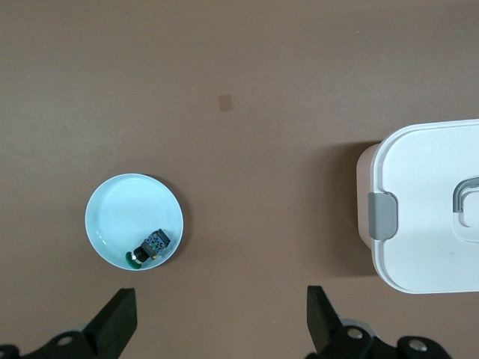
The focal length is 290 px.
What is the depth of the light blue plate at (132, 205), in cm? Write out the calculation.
Physical span ≈ 18.5 cm
Opposite edges: (85, 221), (182, 221)
Apparent span = 182 − 85 = 97 px
Depth = focal length × physical span / apparent span = 290 × 18.5 / 97 = 55.3 cm
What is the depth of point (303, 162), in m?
0.536
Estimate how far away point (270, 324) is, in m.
0.574
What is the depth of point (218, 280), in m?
0.566
